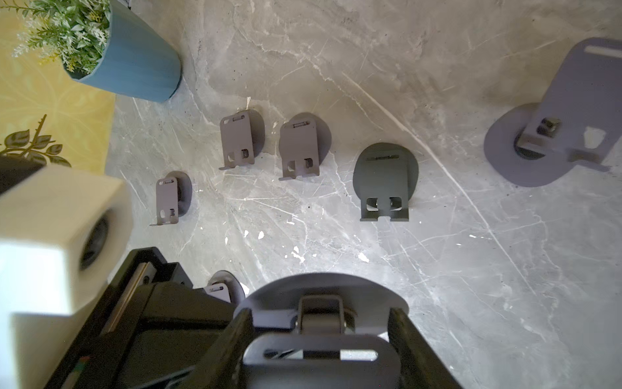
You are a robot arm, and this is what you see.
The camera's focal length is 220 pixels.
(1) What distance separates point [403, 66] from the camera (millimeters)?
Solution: Approximately 295 millimeters
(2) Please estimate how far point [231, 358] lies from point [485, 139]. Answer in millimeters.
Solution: Approximately 318 millimeters
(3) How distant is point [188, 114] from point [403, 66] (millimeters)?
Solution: Approximately 385 millimeters
